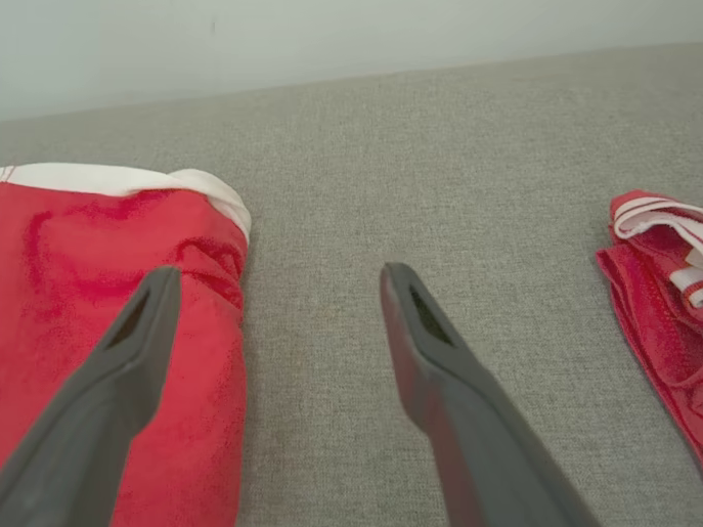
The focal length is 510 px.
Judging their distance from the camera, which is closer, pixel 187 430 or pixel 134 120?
pixel 187 430

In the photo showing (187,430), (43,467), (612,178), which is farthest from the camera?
(612,178)

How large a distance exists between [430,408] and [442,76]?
14.23 inches

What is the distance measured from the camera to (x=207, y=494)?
0.163 meters

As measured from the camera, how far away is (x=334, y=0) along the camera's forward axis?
500mm

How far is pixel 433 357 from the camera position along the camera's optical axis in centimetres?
8.6

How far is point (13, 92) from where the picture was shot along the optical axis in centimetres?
55.0

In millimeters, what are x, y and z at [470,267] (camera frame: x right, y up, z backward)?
(57, -2, -252)

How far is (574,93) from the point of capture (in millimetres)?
358

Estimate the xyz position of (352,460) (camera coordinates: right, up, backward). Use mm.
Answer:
(0, -78, -198)

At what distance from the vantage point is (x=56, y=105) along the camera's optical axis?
56.4 cm

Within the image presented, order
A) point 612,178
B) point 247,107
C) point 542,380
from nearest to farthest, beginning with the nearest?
point 542,380 → point 612,178 → point 247,107

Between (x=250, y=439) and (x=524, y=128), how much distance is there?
0.250 meters

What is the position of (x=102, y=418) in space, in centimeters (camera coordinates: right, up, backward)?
(-3.6, -2.2, -6.9)

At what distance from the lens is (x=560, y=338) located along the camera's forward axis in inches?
8.87

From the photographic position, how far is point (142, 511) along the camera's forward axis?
0.504 feet

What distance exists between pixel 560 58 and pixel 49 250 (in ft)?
1.265

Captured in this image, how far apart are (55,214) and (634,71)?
39.6cm

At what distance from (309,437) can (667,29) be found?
0.567m

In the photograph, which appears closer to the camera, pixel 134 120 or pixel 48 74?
pixel 134 120

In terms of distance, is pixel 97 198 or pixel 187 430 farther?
pixel 97 198

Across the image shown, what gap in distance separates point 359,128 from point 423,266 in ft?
0.432

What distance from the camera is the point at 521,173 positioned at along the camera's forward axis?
11.64 inches
